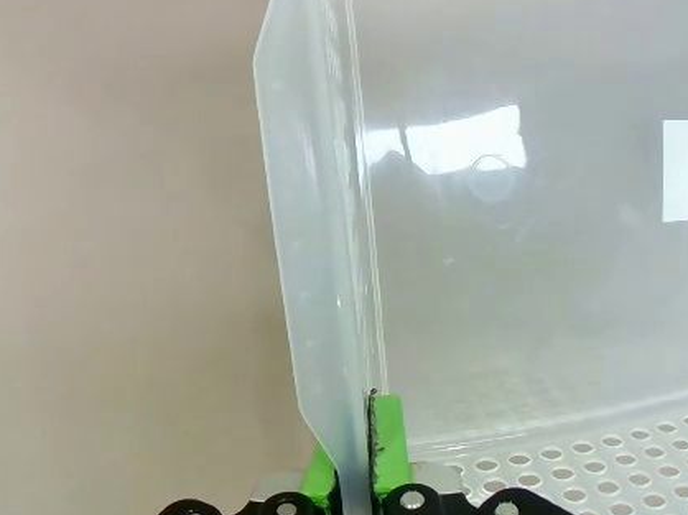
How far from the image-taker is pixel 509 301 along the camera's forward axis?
219mm

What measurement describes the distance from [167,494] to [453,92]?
0.232 metres

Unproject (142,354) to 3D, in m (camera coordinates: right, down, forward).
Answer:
(-0.091, 0.044, 0.256)

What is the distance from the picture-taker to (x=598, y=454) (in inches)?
8.18

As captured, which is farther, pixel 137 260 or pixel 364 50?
pixel 137 260

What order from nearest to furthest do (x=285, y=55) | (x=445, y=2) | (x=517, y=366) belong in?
(x=285, y=55) → (x=445, y=2) → (x=517, y=366)

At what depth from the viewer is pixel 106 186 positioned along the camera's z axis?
236 millimetres

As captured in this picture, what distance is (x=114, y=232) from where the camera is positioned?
9.51 inches

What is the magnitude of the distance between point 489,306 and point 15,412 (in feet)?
0.806

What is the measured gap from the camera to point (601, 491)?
0.622 ft

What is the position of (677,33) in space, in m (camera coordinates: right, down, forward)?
(0.125, -0.083, 0.188)

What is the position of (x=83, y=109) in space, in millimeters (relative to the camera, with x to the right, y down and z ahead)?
(-109, -62, 228)

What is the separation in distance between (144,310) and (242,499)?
0.105 m

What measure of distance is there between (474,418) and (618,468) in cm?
6.1

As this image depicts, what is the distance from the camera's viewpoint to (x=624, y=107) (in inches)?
7.77

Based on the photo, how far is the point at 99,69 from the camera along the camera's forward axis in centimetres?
22.3

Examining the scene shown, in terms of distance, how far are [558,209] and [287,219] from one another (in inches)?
5.22

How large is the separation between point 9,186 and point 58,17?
0.080 metres

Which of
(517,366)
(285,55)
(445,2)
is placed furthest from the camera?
(517,366)

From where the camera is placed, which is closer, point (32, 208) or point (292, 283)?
point (292, 283)

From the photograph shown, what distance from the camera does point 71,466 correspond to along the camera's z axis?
28.2cm

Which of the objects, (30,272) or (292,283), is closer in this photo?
(292,283)

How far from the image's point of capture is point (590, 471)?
0.200 metres
